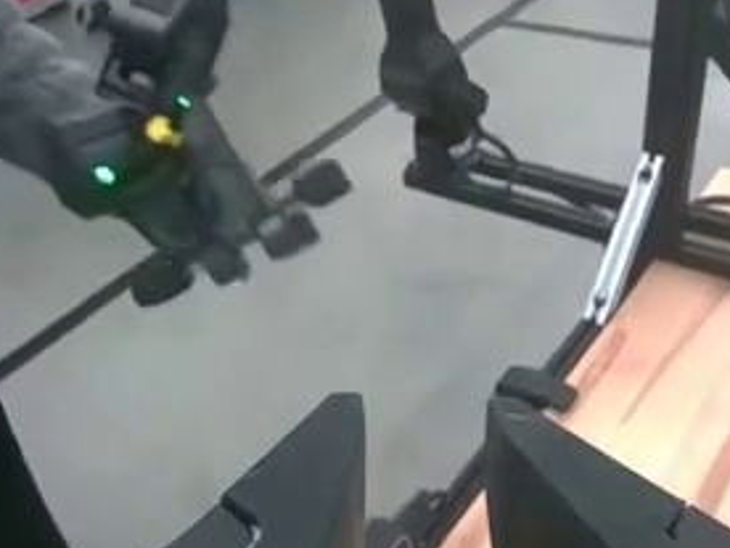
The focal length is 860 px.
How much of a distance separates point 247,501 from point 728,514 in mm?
583

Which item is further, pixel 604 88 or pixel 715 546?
pixel 604 88

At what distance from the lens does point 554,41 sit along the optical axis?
3.202 metres

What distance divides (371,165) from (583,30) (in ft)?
3.863

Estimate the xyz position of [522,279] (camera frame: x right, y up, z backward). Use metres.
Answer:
(0.382, -0.013, -2.107)

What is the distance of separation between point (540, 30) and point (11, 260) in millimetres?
2097

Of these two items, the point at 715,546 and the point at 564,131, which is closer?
the point at 715,546

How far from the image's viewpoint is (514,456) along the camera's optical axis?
0.090 m

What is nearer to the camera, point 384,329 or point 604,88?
point 384,329

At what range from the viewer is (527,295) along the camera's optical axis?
6.756ft

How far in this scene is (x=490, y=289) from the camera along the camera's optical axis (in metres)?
2.092

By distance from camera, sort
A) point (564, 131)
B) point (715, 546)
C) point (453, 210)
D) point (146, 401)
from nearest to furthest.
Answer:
point (715, 546) → point (146, 401) → point (453, 210) → point (564, 131)

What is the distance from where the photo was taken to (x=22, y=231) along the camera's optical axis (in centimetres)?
254.4

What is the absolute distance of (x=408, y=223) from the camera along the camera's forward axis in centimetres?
235.0

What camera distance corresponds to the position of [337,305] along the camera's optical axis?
2.098 metres

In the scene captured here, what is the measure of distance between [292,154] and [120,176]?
2202 millimetres

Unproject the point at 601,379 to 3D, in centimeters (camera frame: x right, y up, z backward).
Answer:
(18.8, -8.5, -68.9)

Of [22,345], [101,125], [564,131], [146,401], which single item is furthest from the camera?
[564,131]

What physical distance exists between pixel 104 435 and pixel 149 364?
8.80 inches

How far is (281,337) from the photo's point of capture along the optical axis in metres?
2.028

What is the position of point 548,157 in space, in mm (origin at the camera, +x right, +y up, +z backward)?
(543, 344, -2560)

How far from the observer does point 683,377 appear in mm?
682

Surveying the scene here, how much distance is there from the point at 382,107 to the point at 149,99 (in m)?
2.406
